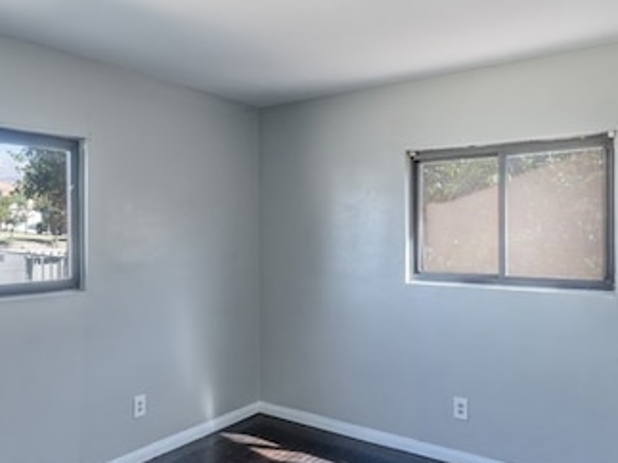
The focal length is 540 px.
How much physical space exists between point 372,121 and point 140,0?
1902 mm

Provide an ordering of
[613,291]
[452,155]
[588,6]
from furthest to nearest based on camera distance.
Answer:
1. [452,155]
2. [613,291]
3. [588,6]

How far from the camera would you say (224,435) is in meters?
3.88

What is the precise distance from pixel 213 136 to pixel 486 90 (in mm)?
1901

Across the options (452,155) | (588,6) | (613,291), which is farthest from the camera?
(452,155)

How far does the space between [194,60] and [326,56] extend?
769 millimetres

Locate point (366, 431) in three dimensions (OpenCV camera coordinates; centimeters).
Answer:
(40, 142, 383)

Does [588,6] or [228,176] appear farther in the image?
[228,176]

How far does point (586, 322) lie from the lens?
3.07 meters

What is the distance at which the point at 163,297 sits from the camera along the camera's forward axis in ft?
11.8

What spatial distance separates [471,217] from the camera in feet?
11.6

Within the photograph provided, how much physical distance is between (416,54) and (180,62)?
137 cm

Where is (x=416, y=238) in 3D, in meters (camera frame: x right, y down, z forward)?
(0.72, 0.05, 3.76)

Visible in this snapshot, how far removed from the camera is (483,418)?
133 inches

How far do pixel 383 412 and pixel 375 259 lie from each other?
3.49 feet

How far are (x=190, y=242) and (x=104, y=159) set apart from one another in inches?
34.9

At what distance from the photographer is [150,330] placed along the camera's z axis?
3493mm

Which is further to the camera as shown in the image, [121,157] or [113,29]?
[121,157]

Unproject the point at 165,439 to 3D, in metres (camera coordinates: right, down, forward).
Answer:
(-0.97, 1.40, 3.55)

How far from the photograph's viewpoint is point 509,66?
3.33m

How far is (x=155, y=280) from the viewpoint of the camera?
11.6ft

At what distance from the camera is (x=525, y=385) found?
10.6 ft

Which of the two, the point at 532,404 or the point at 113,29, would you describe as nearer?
the point at 113,29
